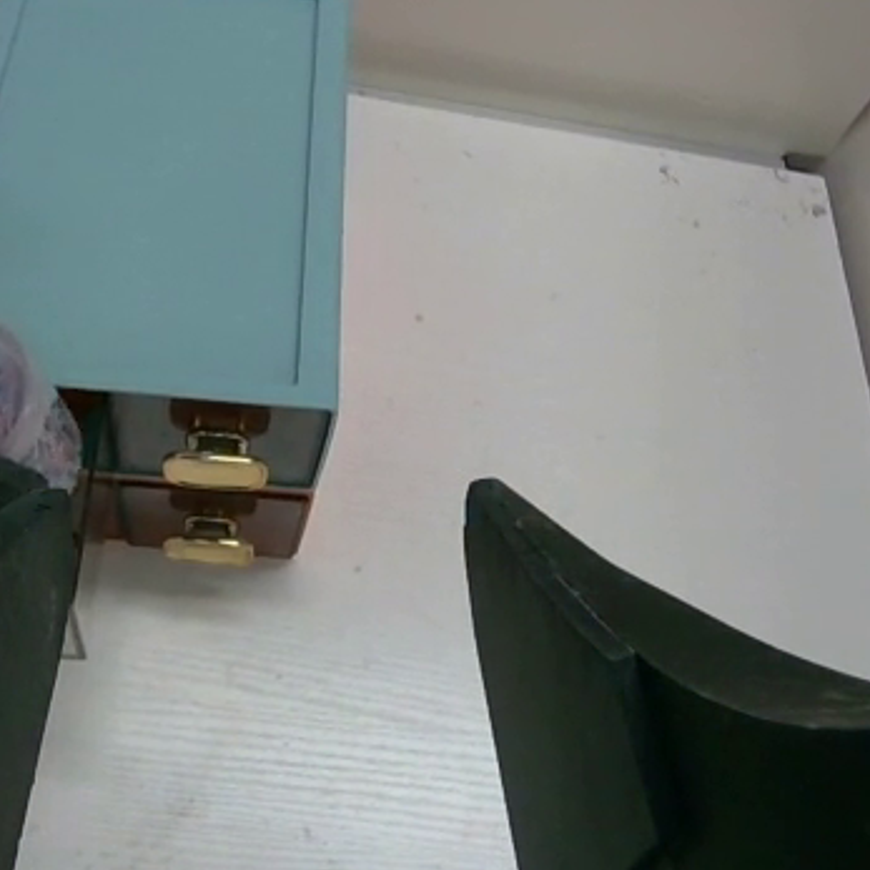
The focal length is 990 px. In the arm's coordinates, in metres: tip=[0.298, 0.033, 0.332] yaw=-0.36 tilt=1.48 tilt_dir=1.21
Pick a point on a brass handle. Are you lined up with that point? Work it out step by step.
Brass handle: at (211, 542)
Going straight down, the gripper lands at: (219, 855)
Offset right in the picture ~ -0.010 m
Offset up in the picture ~ 0.116 m
Picture right, in the arm's axes = (cos(yaw), sin(yaw)) = (cos(-0.36), sin(-0.36)) = (0.936, -0.352)
Picture up, in the arm's axes = (-sin(yaw), cos(yaw)) = (0.352, 0.936)
Move = offset right * picture right + offset up * picture up = -0.010 * (0.936, -0.352) + 0.116 * (0.352, 0.936) = (0.031, 0.112) m
New position = tip + move = (0.298, 0.033) + (0.031, 0.112) = (0.329, 0.145) m
Distance to move = sqrt(0.031**2 + 0.112**2) = 0.116 m
Lined up (within 0.02 m)? 0.116 >= 0.02, so no
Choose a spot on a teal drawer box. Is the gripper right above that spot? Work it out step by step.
Teal drawer box: at (139, 194)
Going straight down, the gripper lands at: (219, 855)
Offset right in the picture ~ -0.045 m
Offset up in the picture ~ 0.216 m
Picture right, in the arm's axes = (cos(yaw), sin(yaw)) = (cos(-0.36), sin(-0.36)) = (0.936, -0.352)
Picture up, in the arm's axes = (-sin(yaw), cos(yaw)) = (0.352, 0.936)
Move = offset right * picture right + offset up * picture up = -0.045 * (0.936, -0.352) + 0.216 * (0.352, 0.936) = (0.034, 0.218) m
New position = tip + move = (0.298, 0.033) + (0.034, 0.218) = (0.332, 0.251) m
Distance to move = sqrt(0.034**2 + 0.218**2) = 0.221 m
Lined up (within 0.02 m)? 0.221 >= 0.02, so no
